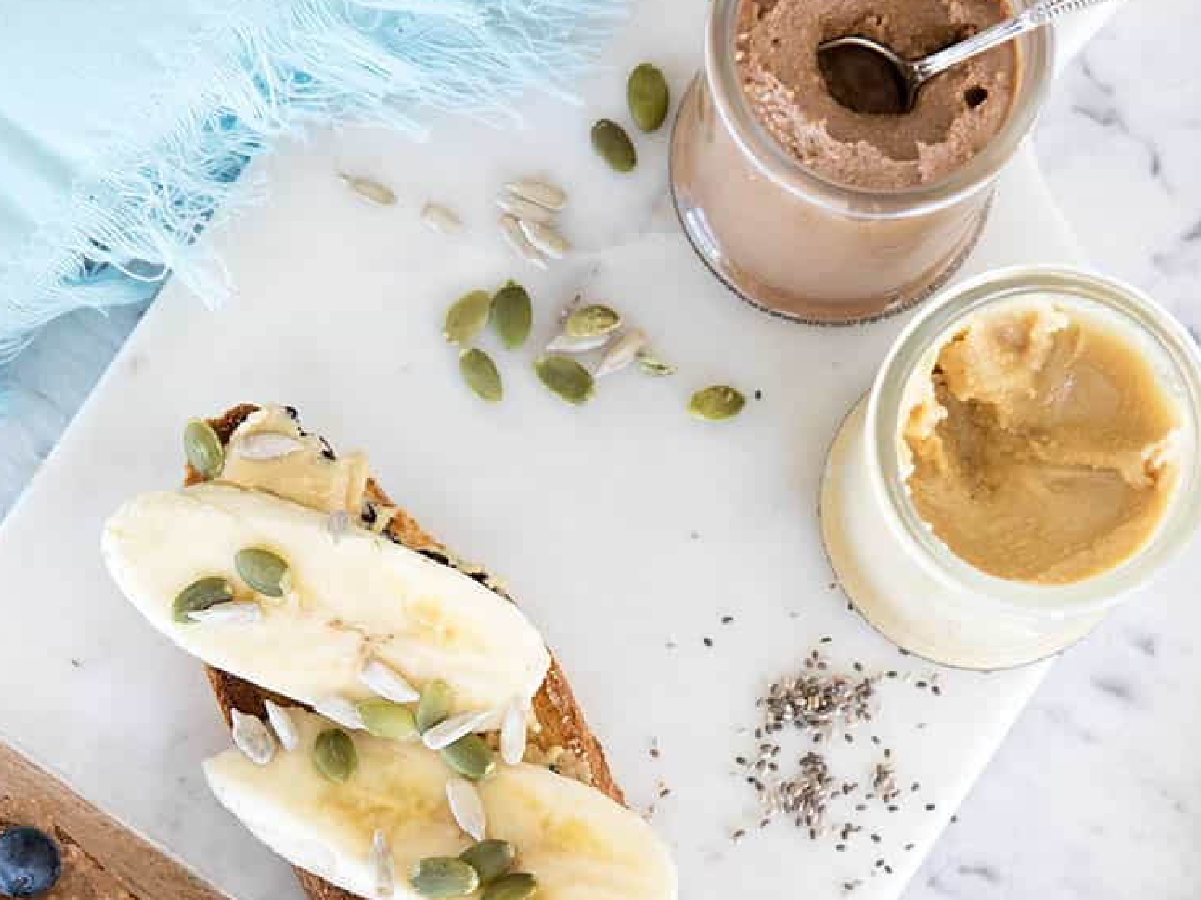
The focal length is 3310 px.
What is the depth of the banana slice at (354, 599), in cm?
62.3
